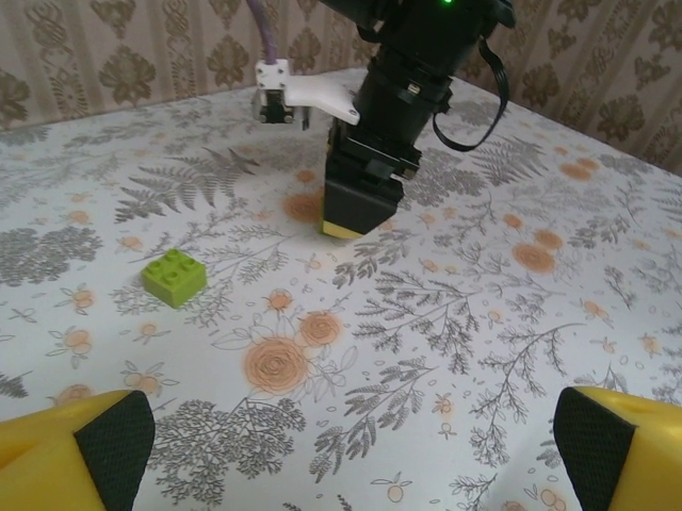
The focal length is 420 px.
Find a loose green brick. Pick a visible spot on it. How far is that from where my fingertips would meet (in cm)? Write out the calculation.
Where the fingertips would meet: at (352, 407), depth ≈ 9.4 cm
Loose green brick: at (174, 277), depth ≈ 28.5 cm
Ahead = object depth − fingertip depth = 28.5 − 9.4 = 19.1 cm
Right of the fingertips ≈ -11.9 cm
Down from the fingertips ≈ -2.0 cm
Straight-line distance = √(ahead² + right² + down²) = √(19.1² + (-11.9)² + (-2.0)²) = 22.6 cm
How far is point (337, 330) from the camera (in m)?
0.297
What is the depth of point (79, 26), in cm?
45.0
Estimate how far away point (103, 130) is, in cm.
45.5
